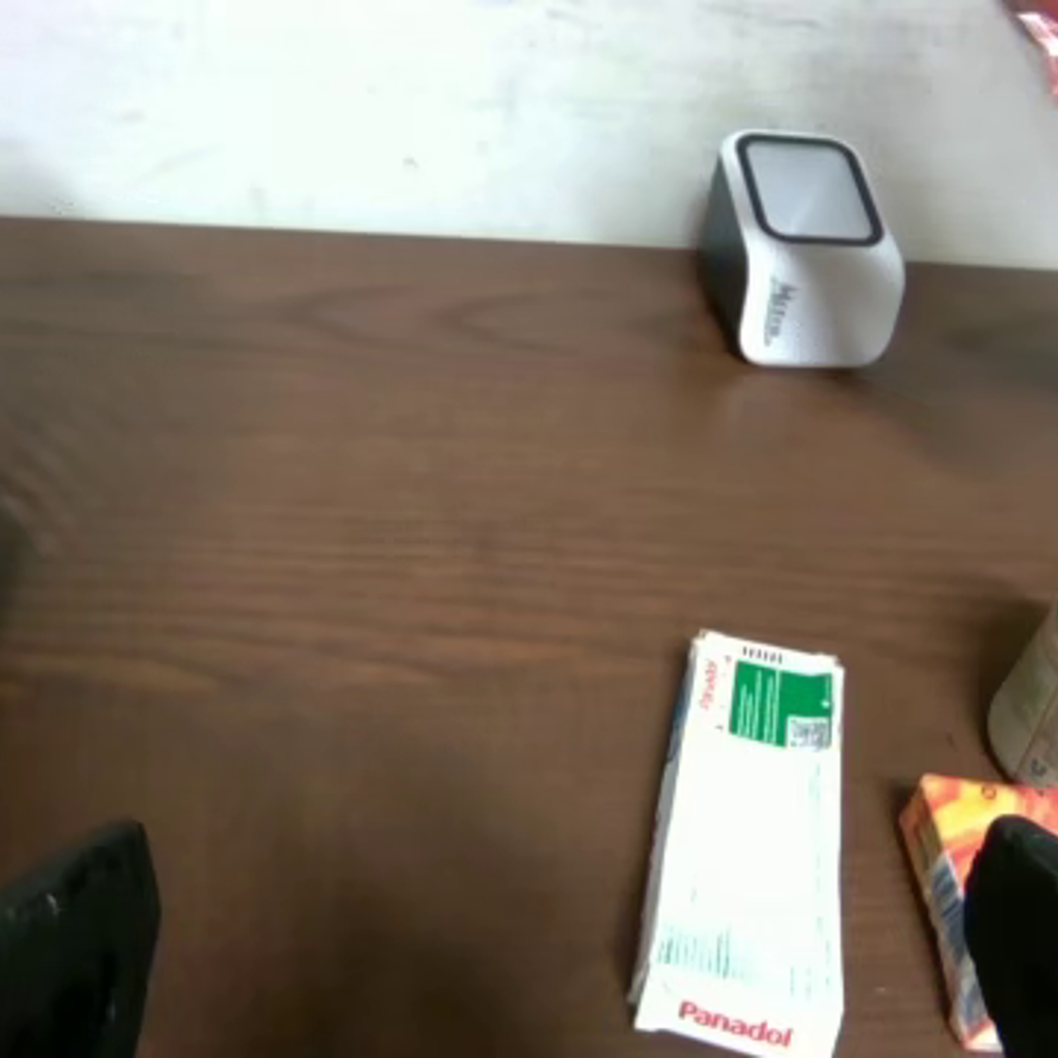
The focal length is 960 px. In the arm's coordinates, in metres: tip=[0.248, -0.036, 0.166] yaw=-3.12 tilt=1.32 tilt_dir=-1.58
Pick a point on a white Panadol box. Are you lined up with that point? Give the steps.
White Panadol box: pixel (742, 936)
Spot straight below the gripper: below the image
Offset right in the image ~ 0.070 m
Offset up in the image ~ 0.074 m
Image right, in the arm's axes = (cos(yaw), sin(yaw)) = (cos(-3.12), sin(-3.12)) = (-1.000, -0.022)
Image up, in the arm's axes = (-sin(yaw), cos(yaw)) = (0.022, -1.000)
Move = offset right * image right + offset up * image up = 0.070 * (-1.000, -0.022) + 0.074 * (0.022, -1.000) = (-0.068, -0.076) m
New position = tip + move = (0.248, -0.036) + (-0.068, -0.076) = (0.180, -0.112) m
Length of the move = sqrt((-0.068)**2 + (-0.076)**2) = 0.102 m
Lined up (within 0.02 m)? 0.102 >= 0.02, so no
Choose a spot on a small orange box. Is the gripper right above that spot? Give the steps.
Small orange box: pixel (956, 806)
Spot straight below the gripper: below the image
Offset right in the image ~ 0.140 m
Offset up in the image ~ 0.114 m
Image right, in the arm's axes = (cos(yaw), sin(yaw)) = (cos(-3.12), sin(-3.12)) = (-1.000, -0.022)
Image up, in the arm's axes = (-sin(yaw), cos(yaw)) = (0.022, -1.000)
Move = offset right * image right + offset up * image up = 0.140 * (-1.000, -0.022) + 0.114 * (0.022, -1.000) = (-0.137, -0.117) m
New position = tip + move = (0.248, -0.036) + (-0.137, -0.117) = (0.111, -0.153) m
Length of the move = sqrt((-0.137)**2 + (-0.117)**2) = 0.180 m
Lined up (within 0.02 m)? 0.180 >= 0.02, so no
